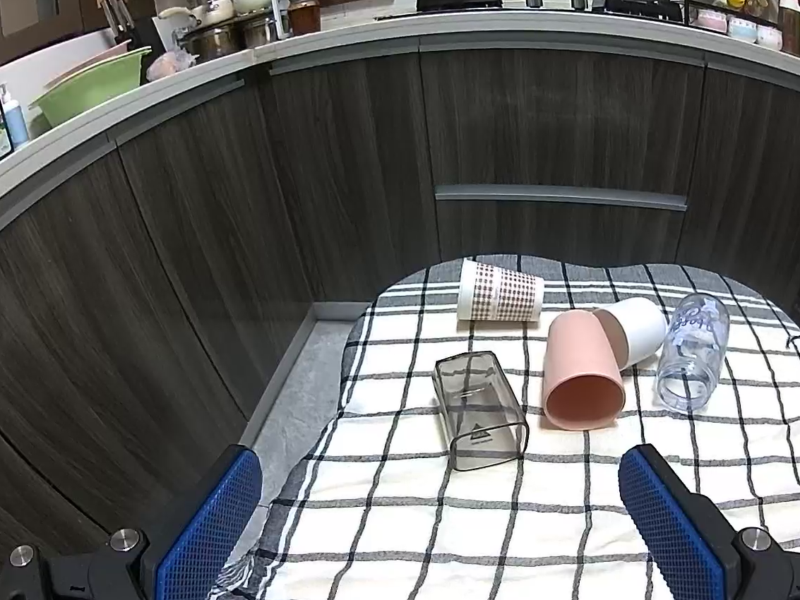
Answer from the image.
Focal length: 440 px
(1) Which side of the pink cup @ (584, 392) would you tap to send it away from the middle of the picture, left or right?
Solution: Left
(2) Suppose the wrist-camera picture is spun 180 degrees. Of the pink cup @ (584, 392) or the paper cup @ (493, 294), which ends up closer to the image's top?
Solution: The pink cup
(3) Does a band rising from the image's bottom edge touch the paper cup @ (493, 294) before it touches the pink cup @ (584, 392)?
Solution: No
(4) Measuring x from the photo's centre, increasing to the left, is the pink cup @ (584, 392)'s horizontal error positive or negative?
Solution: Negative
